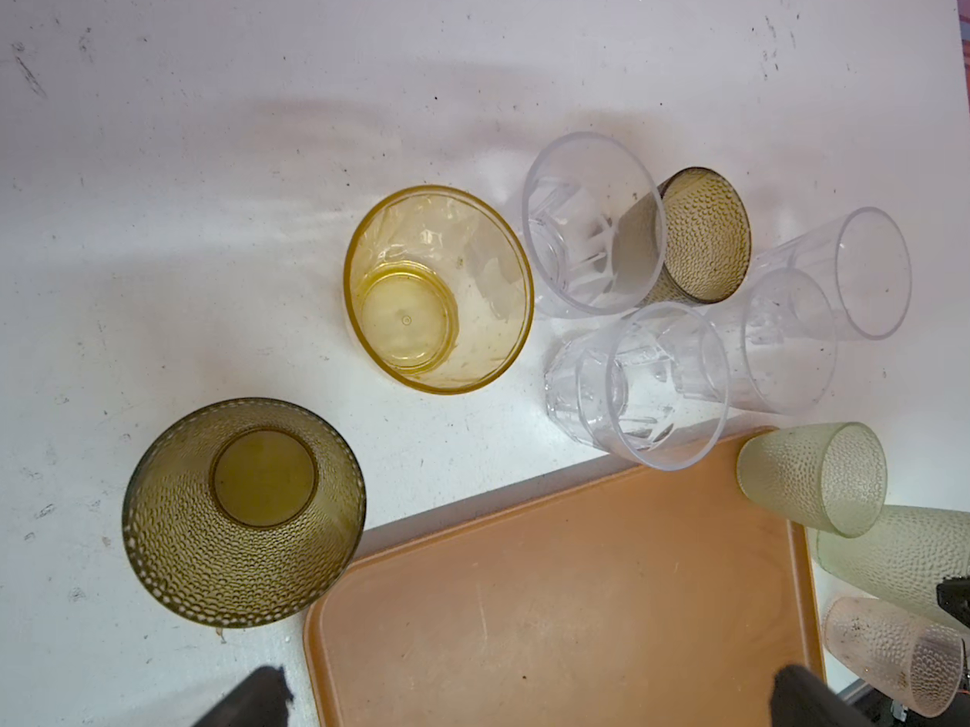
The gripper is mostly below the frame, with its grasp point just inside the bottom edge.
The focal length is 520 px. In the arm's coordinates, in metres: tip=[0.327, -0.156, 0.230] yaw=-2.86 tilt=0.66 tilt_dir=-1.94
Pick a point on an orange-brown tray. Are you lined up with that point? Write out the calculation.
Orange-brown tray: pixel (548, 656)
Going straight down, the gripper lands at: (358, 519)
Offset right in the picture ≈ 0.119 m
Offset up in the picture ≈ -0.092 m
Picture right, in the arm's axes = (cos(yaw), sin(yaw)) = (cos(-2.86), sin(-2.86)) = (-0.961, -0.278)
Picture up, in the arm's axes = (-sin(yaw), cos(yaw)) = (0.278, -0.961)
Move = offset right × picture right + offset up × picture up = 0.119 × (-0.961, -0.278) + (-0.092) × (0.278, -0.961) = (-0.140, 0.055) m
Target = tip + move = (0.327, -0.156) + (-0.140, 0.055) = (0.187, -0.101) m
Length of the move = √((-0.140)² + 0.055²) = 0.150 m
Lined up (within 0.02 m)? 0.150 ≥ 0.02, so no
